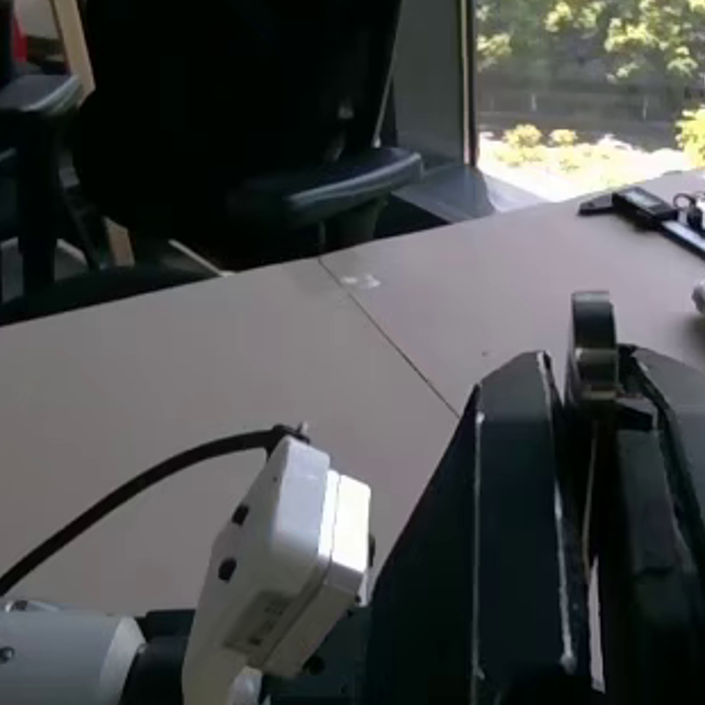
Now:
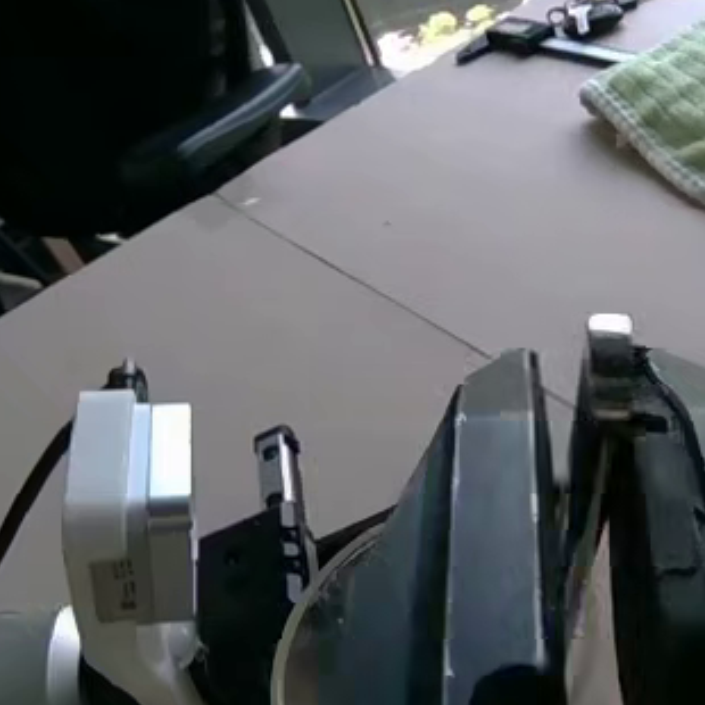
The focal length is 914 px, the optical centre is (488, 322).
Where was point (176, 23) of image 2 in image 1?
[319, 81]
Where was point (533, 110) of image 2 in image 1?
[642, 286]
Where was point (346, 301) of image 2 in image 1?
[436, 417]
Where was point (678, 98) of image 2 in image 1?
out of view
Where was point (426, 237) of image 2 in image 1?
hidden
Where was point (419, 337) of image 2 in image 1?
hidden
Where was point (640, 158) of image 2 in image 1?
out of view
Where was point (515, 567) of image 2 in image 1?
on the gripper
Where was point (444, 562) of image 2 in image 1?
on the gripper
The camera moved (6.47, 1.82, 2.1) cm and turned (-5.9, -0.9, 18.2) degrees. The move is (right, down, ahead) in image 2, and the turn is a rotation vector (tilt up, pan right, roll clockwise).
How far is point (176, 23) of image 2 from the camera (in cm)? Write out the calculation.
In image 1: (319, 81)
Lens distortion: small
With the camera's turn undone = (319, 81) rotated by (5.9, 0.9, -18.2) degrees = (245, 45)
Disparity in x = 245 - 176 = 69 px
Pixels from centre = 245 - 488 = -243 px
Depth = (focal length × move right - pixels from centre × move ahead) / disparity = (914 × 6.47 - (-243) × 2.1) / 69 = (5913.58 - (-510.3)) / 69 = 6423.88 / 69 = 93.1 cm
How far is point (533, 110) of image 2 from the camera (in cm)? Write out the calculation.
In image 1: (642, 286)
Lens distortion: small
With the camera's turn undone = (642, 286) rotated by (5.9, 0.9, -18.2) degrees = (624, 143)
Disparity in x = 624 - 533 = 91 px
Pixels from centre = 624 - 488 = 136 px
Depth = (focal length × move right - pixels from centre × move ahead) / disparity = (914 × 6.47 - 136 × 2.1) / 91 = (5913.58 - 285.6) / 91 = 5627.98 / 91 = 61.8 cm
